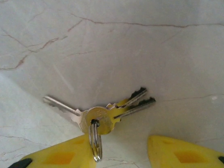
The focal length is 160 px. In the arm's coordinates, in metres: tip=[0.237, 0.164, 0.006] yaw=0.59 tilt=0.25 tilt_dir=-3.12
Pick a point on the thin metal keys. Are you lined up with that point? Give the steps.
Thin metal keys: at (99, 119)
Spot straight below the gripper: (123, 139)
Offset right in the image ~ -0.012 m
Offset up in the image ~ 0.016 m
Image right, in the arm's axes = (cos(yaw), sin(yaw)) = (cos(0.59), sin(0.59)) = (0.831, 0.556)
Image up, in the arm's axes = (-sin(yaw), cos(yaw)) = (-0.556, 0.831)
Move = offset right * image right + offset up * image up = -0.012 * (0.831, 0.556) + 0.016 * (-0.556, 0.831) = (-0.019, 0.007) m
New position = tip + move = (0.237, 0.164) + (-0.019, 0.007) = (0.218, 0.171) m
Distance to move = sqrt((-0.019)**2 + 0.007**2) = 0.02025 m
Lined up (within 0.02 m)? 0.02025 >= 0.02, so no
